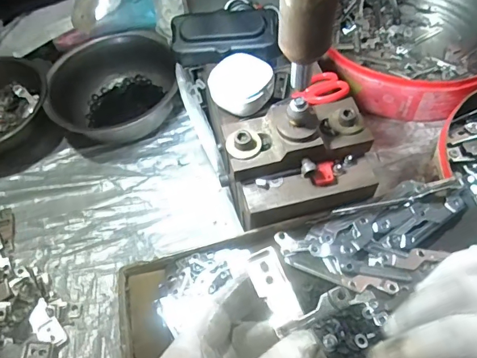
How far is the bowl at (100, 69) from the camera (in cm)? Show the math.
Edges: (46, 86), (177, 86)
Physical size: about 16.2 cm
Apparent size = 177 - 46 = 131 px
Focal length: about 430 px
Distance = focal length * physical size / apparent size = 430 * 16.2 / 131 = 53.2 cm
